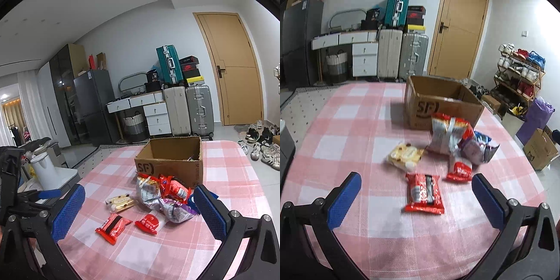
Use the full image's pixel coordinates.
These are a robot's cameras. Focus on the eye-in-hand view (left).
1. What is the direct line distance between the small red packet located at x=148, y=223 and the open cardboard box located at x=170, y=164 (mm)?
about 164 millimetres
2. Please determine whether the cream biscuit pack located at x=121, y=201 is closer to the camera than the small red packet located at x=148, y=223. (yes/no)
no
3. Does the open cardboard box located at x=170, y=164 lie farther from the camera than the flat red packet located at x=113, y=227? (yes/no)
yes
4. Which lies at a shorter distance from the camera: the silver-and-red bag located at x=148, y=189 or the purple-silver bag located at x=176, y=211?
the purple-silver bag
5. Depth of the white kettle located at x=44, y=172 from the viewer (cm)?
about 65.4 centimetres
